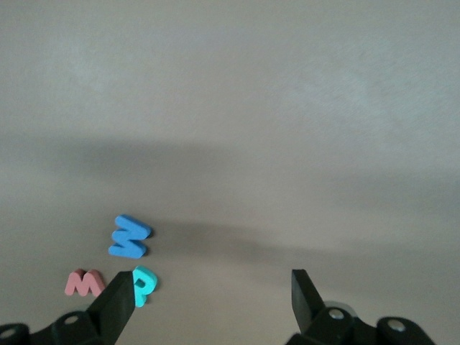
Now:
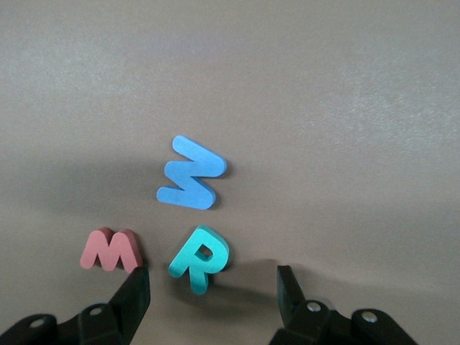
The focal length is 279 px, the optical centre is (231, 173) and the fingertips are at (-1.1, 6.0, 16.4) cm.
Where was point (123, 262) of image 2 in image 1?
[92, 290]
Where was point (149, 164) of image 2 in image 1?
[103, 231]
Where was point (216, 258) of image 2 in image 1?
[147, 286]
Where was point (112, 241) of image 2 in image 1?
[84, 278]
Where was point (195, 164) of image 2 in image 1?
[130, 233]
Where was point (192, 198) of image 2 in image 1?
[129, 252]
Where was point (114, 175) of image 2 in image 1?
[81, 238]
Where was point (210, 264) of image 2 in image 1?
[144, 289]
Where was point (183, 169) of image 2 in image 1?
[122, 235]
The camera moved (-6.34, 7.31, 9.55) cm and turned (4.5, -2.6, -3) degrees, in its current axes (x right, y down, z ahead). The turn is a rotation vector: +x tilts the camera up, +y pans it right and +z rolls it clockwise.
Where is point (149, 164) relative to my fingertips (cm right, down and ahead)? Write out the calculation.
In image 1: (103, 231)
Lens distortion: small
With the camera's turn undone = (103, 231) rotated by (-4.5, 2.6, 3) degrees = (112, 246)
Parallax in y = 246 - 164 = 82 px
Pixels from centre = 246 - 173 = 73 px
Depth = (focal length * move down - pixels from centre * move ahead) / parallax = (279 * 7.31 - 73 * 9.55) / 82 = (2039.49 - 697.15) / 82 = 1342.34 / 82 = 16.4 cm
Right of the camera = (x - centre x) * depth / focal length = (149 - 231) * 16.4 / 279 = -4.8 cm
Down from the camera = (y - centre y) * depth / focal length = (164 - 173) * 16.4 / 279 = -0.5 cm
Offset = (right, down, depth) - fingertips = (-4.8, -0.5, 16.4) - (-1.1, 6.0, 16.4) = (-3.7, -6.5, 0.0) cm
Would closing now pinch that exact spot? no
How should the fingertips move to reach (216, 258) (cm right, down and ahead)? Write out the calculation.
In image 1: (147, 286)
Lens distortion: small
With the camera's turn undone = (147, 286) rotated by (-4.5, 2.6, 3) degrees = (151, 306)
Parallax in x = 151 - 216 = -65 px
Pixels from centre = 151 - 231 = -80 px
Depth = (focal length * move right - pixels from centre * move ahead) / parallax = (279 * (-6.34) - (-80) * 9.55) / (-65) = (-1768.86 - (-764)) / (-65) = -1004.86 / (-65) = 15.5 cm
Right of the camera = (x - centre x) * depth / focal length = (216 - 231) * 15.5 / 279 = -0.8 cm
Down from the camera = (y - centre y) * depth / focal length = (258 - 173) * 15.5 / 279 = 4.7 cm
Offset = (right, down, depth) - fingertips = (-0.8, 4.7, 15.5) - (-1.1, 6.0, 16.4) = (0.3, -1.3, -0.9) cm
Would closing now pinch that exact spot? maybe
